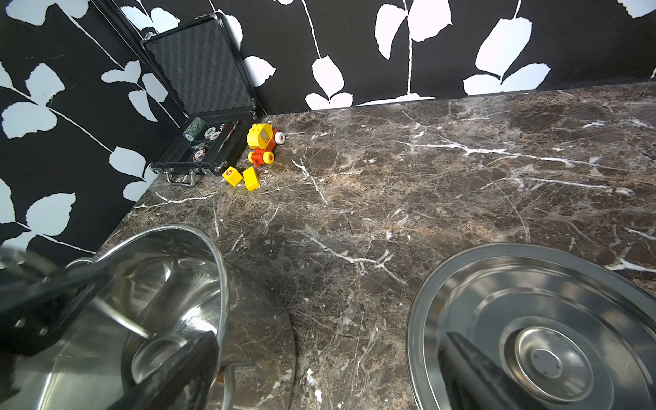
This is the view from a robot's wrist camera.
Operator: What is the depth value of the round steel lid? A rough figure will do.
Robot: 24 centimetres from the camera.
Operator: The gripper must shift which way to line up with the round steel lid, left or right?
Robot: Easy: right.
